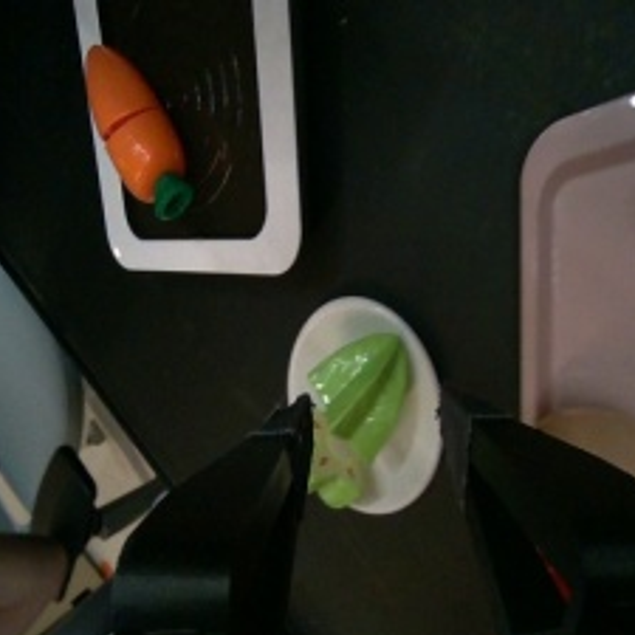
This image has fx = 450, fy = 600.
How far into the scene is the carrot, counting from the camera?
[a] 2 inches [b] 4 inches [c] 1 inch [d] 9 inches
d
The carrot less wide than 2 inches?
[a] No [b] Yes
b
what's the real distance the starfruit at (354, 404) to the carrot at (128, 111)
[a] 6 inches [b] 3 inches
a
From where this photo was taken, how far away is the starfruit?
[a] 15 inches [b] 9 inches [c] 3 inches [d] 5 inches
b
